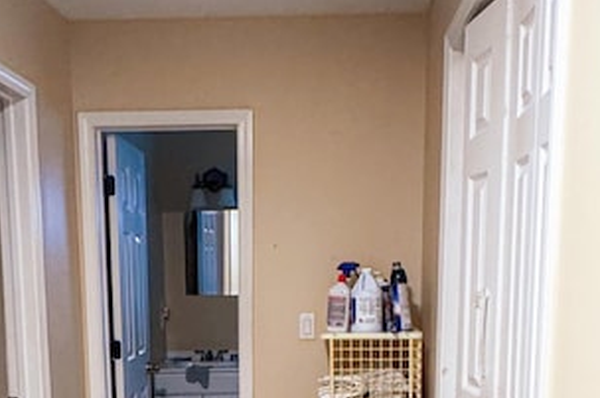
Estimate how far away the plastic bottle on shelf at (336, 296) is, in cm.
254.7
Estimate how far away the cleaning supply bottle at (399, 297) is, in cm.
256.1
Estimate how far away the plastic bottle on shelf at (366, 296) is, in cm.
253.3
